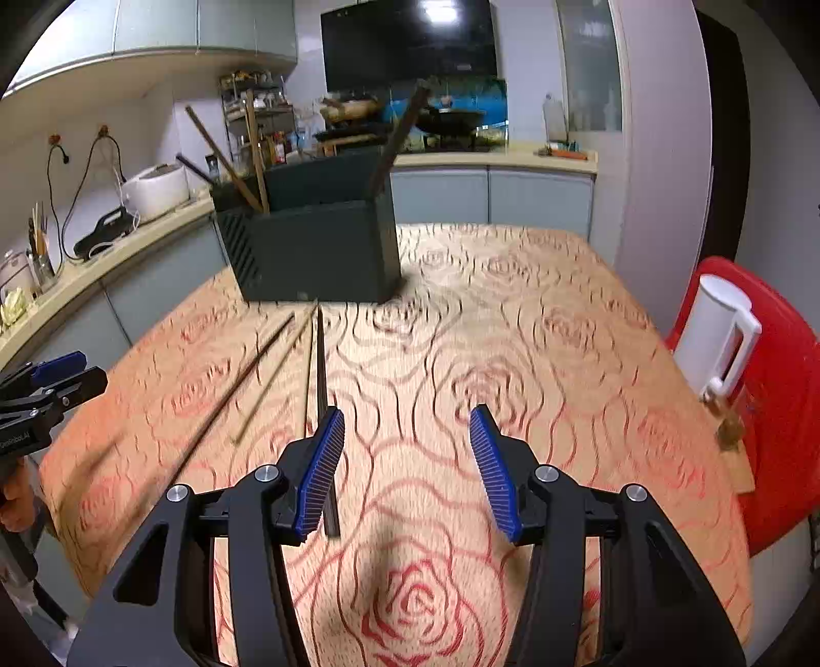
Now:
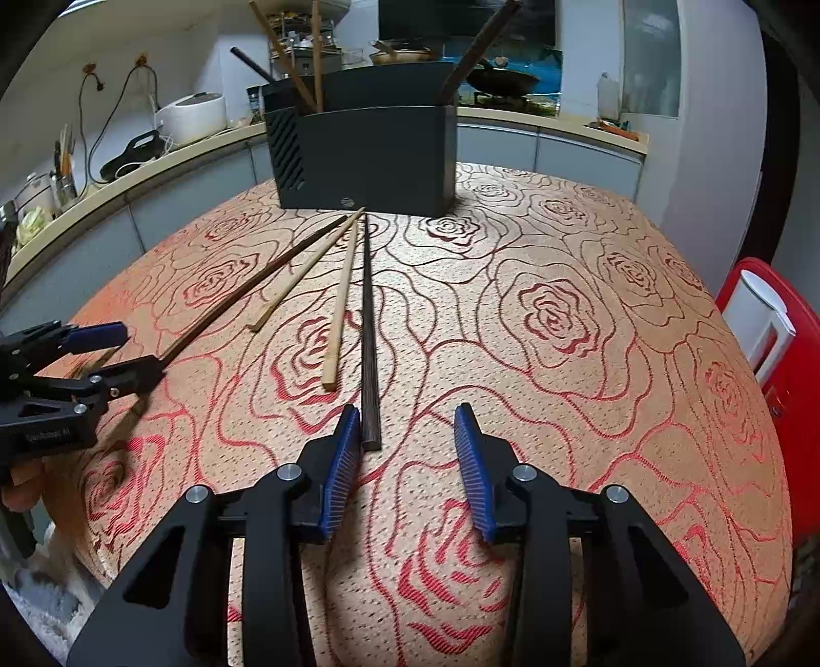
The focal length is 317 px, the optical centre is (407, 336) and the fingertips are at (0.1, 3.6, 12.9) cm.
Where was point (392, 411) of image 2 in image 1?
[347, 506]
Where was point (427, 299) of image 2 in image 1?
[372, 401]
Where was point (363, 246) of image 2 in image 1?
[317, 347]
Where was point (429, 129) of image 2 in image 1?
[361, 225]
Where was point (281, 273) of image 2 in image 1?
[251, 383]
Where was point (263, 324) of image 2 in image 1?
[242, 436]
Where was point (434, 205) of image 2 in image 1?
[377, 293]
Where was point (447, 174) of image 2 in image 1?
[387, 259]
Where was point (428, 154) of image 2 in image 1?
[365, 249]
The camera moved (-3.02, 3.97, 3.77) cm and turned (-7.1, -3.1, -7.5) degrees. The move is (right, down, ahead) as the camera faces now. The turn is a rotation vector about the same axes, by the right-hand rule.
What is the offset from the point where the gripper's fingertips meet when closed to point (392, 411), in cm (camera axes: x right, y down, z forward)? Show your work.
In image 1: (347, 506)
Lens distortion: too large to triangulate
Estimated depth: about 13.6 cm
Right of the camera = (x - centre x) * depth / focal length = (392 - 407) * 13.6 / 317 = -0.6 cm
Down from the camera = (y - centre y) * depth / focal length = (411 - 336) * 13.6 / 317 = 3.2 cm
Offset = (right, down, depth) - fingertips = (-0.6, 3.2, 13.6) - (0.1, 3.6, 12.9) = (-0.7, -0.4, 0.7) cm
Would closing now pinch that exact spot? maybe
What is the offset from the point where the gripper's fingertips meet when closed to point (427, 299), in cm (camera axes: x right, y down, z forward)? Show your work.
In image 1: (372, 401)
Lens distortion: small
Corrected for the turn = (372, 401) rotated by (7.1, 3.1, 7.5) degrees = (384, 357)
Parallax in y = 357 - 299 = 58 px
Pixels from centre = 357 - 336 = 21 px
Depth = (focal length * move down - pixels from centre * move ahead) / parallax = (317 * 3.97 - 21 * 3.77) / 58 = (1258.49 - 79.17) / 58 = 1179.32 / 58 = 20.3 cm
Right of the camera = (x - centre x) * depth / focal length = (427 - 407) * 20.3 / 317 = 1.3 cm
Down from the camera = (y - centre y) * depth / focal length = (299 - 336) * 20.3 / 317 = -2.4 cm
Offset = (right, down, depth) - fingertips = (1.3, -2.4, 20.3) - (0.1, 3.6, 12.9) = (1.2, -6.0, 7.4) cm
Would closing now pinch that exact spot? no
